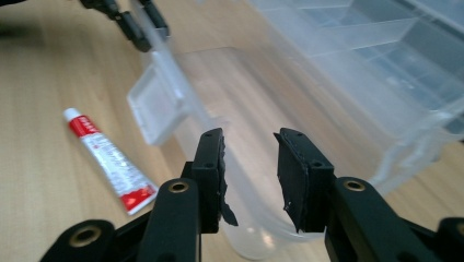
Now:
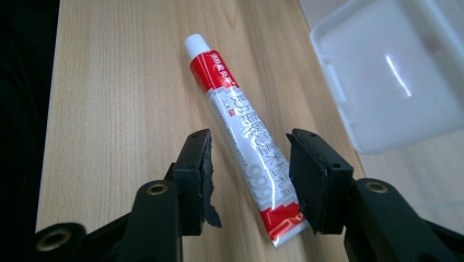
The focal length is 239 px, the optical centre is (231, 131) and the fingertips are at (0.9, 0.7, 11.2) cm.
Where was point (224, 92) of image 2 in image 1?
[91, 136]
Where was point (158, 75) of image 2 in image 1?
[47, 137]
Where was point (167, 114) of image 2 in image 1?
[56, 159]
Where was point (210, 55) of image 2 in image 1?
[81, 118]
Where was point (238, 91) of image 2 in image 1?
[99, 134]
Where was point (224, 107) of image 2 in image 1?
[90, 145]
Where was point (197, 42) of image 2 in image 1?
[71, 112]
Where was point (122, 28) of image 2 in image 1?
[18, 114]
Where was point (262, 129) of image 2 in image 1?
[117, 152]
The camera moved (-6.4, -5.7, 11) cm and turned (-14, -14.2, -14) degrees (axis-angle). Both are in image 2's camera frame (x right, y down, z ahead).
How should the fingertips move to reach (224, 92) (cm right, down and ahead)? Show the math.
Same point in image 1: (91, 136)
Lens distortion: small
Without the rotation = (91, 136) rotated by (14, 14.2, 14) degrees = (167, 54)
Disparity in x = 167 − 224 = -57 px
Pixels from centre = 167 − 231 = -64 px
Depth = (focal length × move right − pixels from centre × move ahead) / disparity = (239 × (-6.4) − (-64) × 11) / (-57) = (-1529.6 − (-704)) / (-57) = -825.6 / (-57) = 14.5 cm
Right of the camera = (x − centre x) × depth / focal length = (224 − 231) × 14.5 / 239 = -0.4 cm
Down from the camera = (y − centre y) × depth / focal length = (92 − 131) × 14.5 / 239 = -2.4 cm
Offset = (right, down, depth) − fingertips = (-0.4, -2.4, 14.5) − (0.9, 0.7, 11.2) = (-1.3, -3.1, 3.3) cm
Between the fingers? no
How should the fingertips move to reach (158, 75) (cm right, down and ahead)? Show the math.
Same point in image 1: (47, 137)
Lens distortion: small
Without the rotation = (47, 137) rotated by (14, 14.2, 14) degrees = (132, 47)
Disparity in y = 47 − 75 = -28 px
Pixels from centre = 47 − 131 = -84 px
Depth = (focal length × move down − pixels from centre × move ahead) / disparity = (239 × (-5.7) − (-84) × 11) / (-28) = (-1362.3 − (-924)) / (-28) = -438.3 / (-28) = 15.7 cm
Right of the camera = (x − centre x) × depth / focal length = (158 − 231) × 15.7 / 239 = -4.8 cm
Down from the camera = (y − centre y) × depth / focal length = (75 − 131) × 15.7 / 239 = -3.7 cm
Offset = (right, down, depth) − fingertips = (-4.8, -3.7, 15.7) − (0.9, 0.7, 11.2) = (-5.7, -4.4, 4.5) cm
Between the fingers? no
